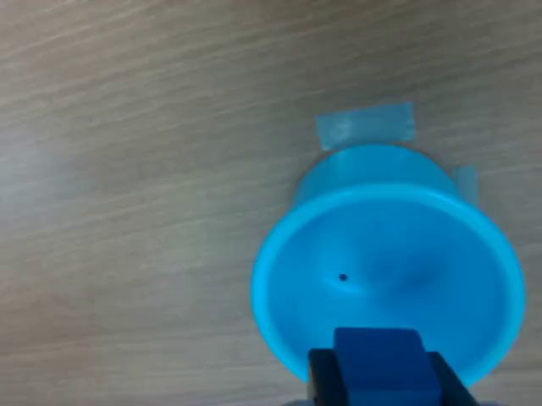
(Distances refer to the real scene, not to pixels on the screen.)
The direct distance between point (502,309) and point (349,260) works out to 8.9 cm.
For point (349,260) versus point (283,293), closer to the camera is point (283,293).
The straight-line distance between point (92,302) and point (184,247) is 7.3 cm.
As for point (184,247) and point (387,143), the farther away is point (184,247).
In camera coordinates, point (348,132) has a depth of 24.5 cm.
